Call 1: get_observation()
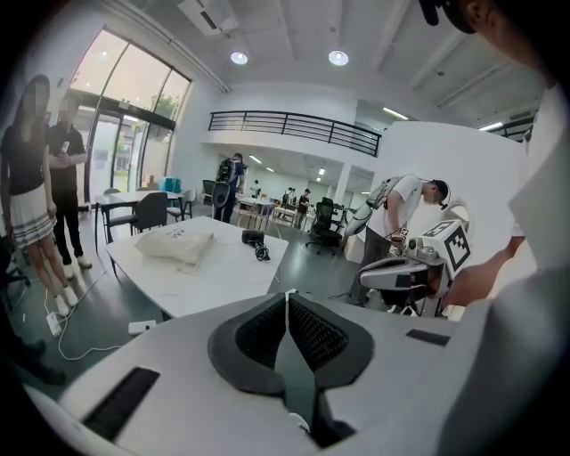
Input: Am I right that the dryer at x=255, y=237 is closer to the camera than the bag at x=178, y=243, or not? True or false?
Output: false
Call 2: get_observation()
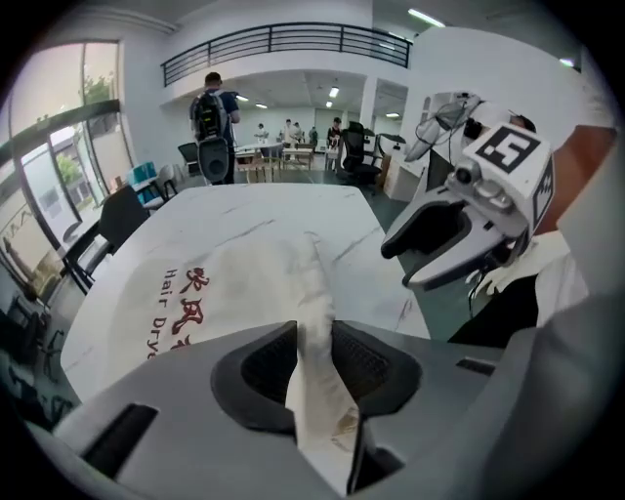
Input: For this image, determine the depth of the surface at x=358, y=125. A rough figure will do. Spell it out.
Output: seventy-seven inches
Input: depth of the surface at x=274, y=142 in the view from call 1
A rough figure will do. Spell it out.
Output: one hundred fifty-six inches
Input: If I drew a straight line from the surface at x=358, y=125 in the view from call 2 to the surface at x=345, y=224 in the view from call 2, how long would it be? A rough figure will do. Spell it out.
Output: one hundred five inches
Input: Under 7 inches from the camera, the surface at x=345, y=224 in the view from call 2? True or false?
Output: false
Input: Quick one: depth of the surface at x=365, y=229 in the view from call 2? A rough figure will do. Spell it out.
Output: thirteen inches
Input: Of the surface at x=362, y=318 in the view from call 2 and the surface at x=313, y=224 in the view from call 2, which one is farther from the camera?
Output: the surface at x=313, y=224 in the view from call 2
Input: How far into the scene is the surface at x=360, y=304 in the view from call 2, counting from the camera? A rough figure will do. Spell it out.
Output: eight inches
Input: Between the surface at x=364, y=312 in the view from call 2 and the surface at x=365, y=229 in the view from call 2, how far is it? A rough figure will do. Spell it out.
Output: eight inches
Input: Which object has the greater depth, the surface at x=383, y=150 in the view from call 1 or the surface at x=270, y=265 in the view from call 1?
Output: the surface at x=383, y=150 in the view from call 1
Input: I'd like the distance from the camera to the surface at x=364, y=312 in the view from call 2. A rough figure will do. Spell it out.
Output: seven inches
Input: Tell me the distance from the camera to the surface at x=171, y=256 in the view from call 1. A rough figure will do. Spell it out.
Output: sixteen inches
